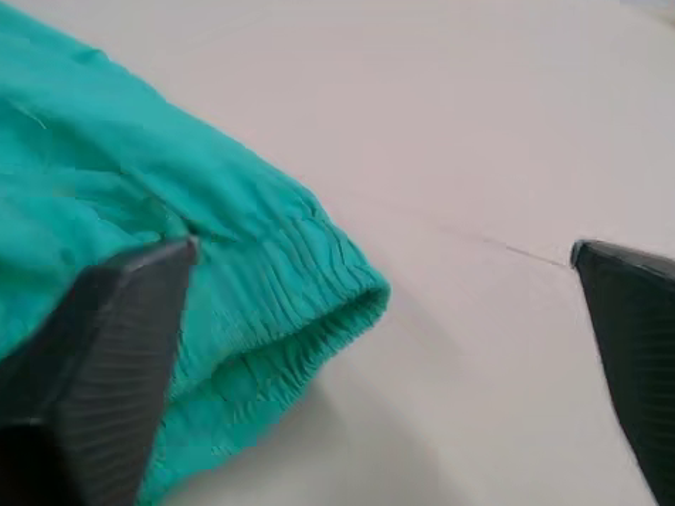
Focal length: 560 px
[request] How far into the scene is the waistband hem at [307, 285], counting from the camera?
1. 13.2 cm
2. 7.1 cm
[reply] 1
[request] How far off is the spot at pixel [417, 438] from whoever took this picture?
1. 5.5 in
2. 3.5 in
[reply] 1
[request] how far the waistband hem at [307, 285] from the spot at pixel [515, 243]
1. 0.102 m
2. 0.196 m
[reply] 1
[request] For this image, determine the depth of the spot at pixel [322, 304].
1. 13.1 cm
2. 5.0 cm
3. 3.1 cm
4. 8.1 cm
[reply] 1
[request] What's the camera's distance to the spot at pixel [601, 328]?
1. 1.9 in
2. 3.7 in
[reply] 2
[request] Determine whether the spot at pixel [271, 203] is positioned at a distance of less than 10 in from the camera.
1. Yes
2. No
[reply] 1
